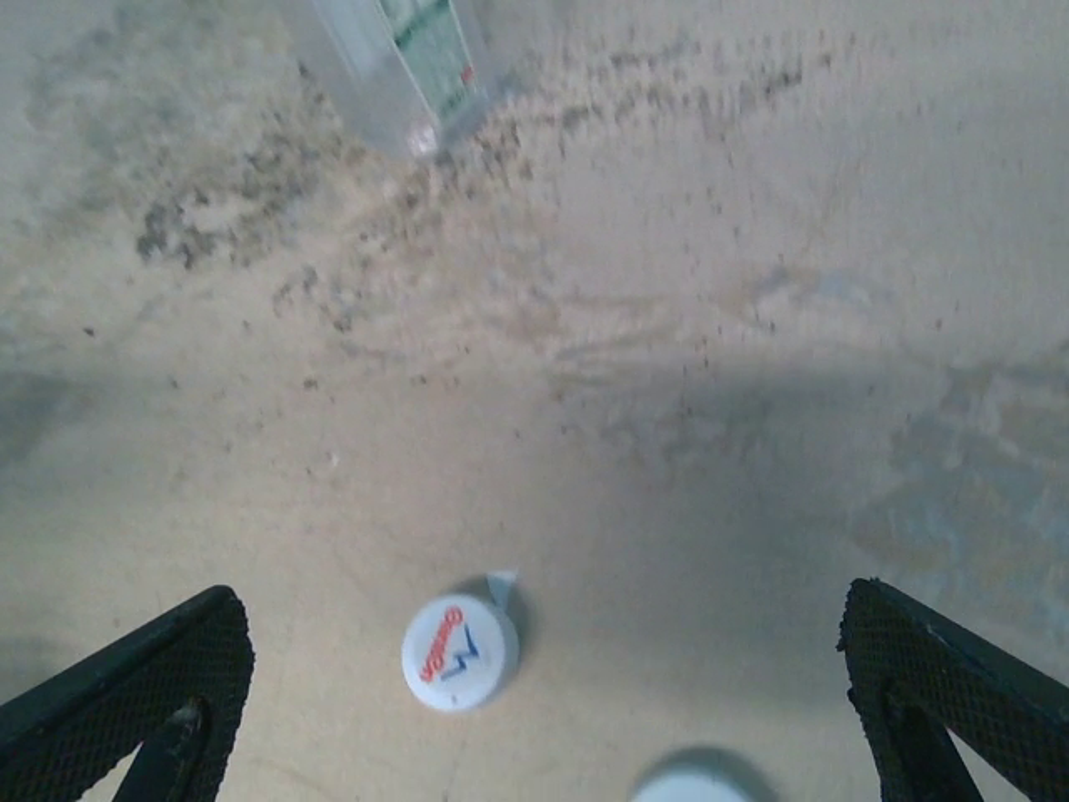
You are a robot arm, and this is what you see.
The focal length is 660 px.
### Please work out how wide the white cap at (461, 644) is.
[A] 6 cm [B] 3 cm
B

